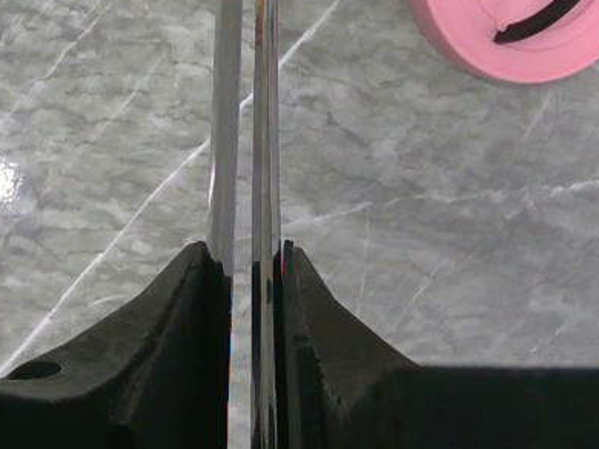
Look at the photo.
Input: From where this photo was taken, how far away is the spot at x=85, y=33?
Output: About 26.2 cm
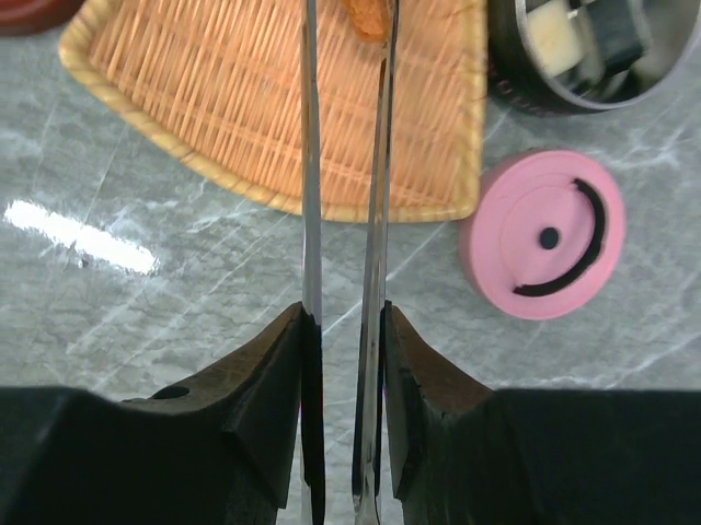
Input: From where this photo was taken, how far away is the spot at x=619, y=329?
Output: About 35.8 cm
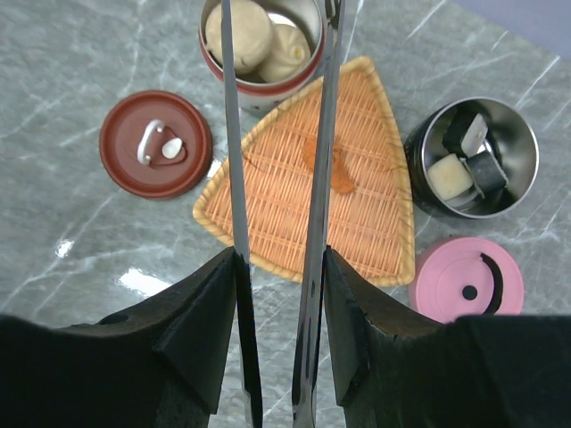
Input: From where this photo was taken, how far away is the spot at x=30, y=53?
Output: About 37.7 cm
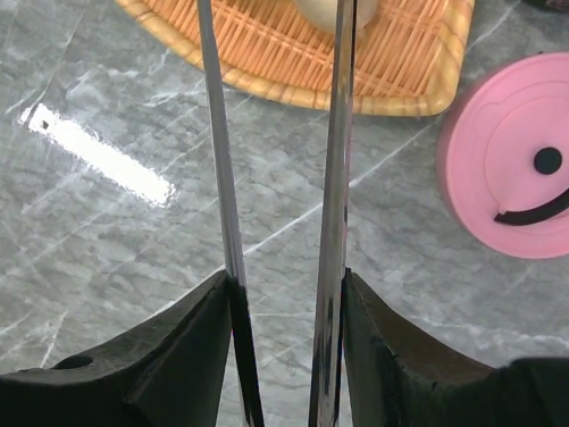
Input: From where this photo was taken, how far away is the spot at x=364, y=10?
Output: About 22.7 cm
